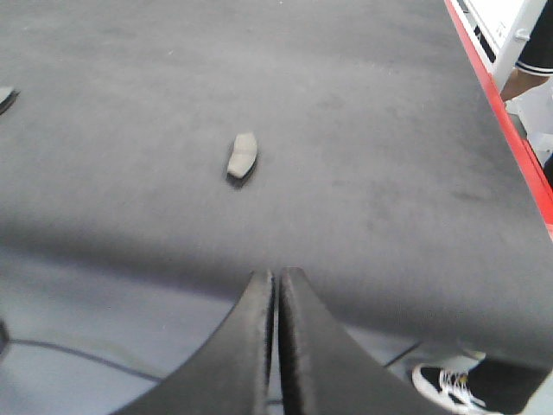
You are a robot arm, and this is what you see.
Input: How far away does the dark trouser leg at <505, 380> sit from the point where this was shot? (in centimetres)
Output: 110.0
Input: is the spot at pixel <347, 372> further away than 11 centimeters from cam
Yes or no?
Output: no
Input: How far away does the spot at pixel <504, 164> sit from the point where this was shot? (in centimetres)
Output: 65.8
Input: Who's closer to the camera, the spot at pixel <466, 169> or the spot at pixel <309, 392>?
Output: spot at pixel <309, 392>
Input: camera to the spot at pixel <263, 67> distance pls
(in centimetres)
Output: 81.3
Input: The spot at pixel <423, 382> or the spot at pixel <539, 137>, which one's closer?
Output: spot at pixel <423, 382>
Input: If you measured straight from the spot at pixel <263, 67> to the dark trouser leg at <505, 380> with a ruler, what would you get? (in centimetres)
Output: 98.9
